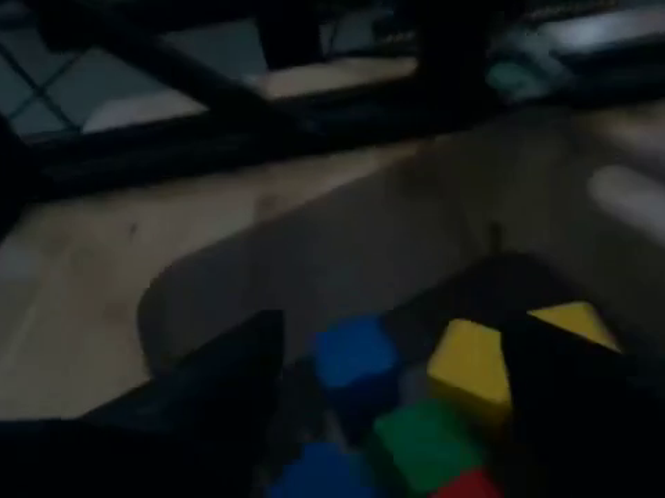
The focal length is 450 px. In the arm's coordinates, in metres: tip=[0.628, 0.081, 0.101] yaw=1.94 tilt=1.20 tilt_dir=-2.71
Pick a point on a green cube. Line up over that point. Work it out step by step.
Green cube: at (414, 439)
Where the gripper would land: (415, 435)
Offset right in the picture ≈ 0.000 m
Offset up in the picture ≈ -0.001 m
Picture right, in the arm's axes = (cos(yaw), sin(yaw)) = (cos(1.94), sin(1.94)) = (-0.361, 0.933)
Picture up, in the arm's axes = (-sin(yaw), cos(yaw)) = (-0.933, -0.361)
Move = offset right × picture right + offset up × picture up = 0.000 × (-0.361, 0.933) + (-0.001) × (-0.933, -0.361) = (0.001, 0.000) m
New position = tip + move = (0.628, 0.081) + (0.001, 0.000) = (0.629, 0.081) m
Length of the move = √(0.001² + 0.000²) = 0.001 m
Lined up to begin with (within 0.02 m)? 0.001 < 0.02, so yes
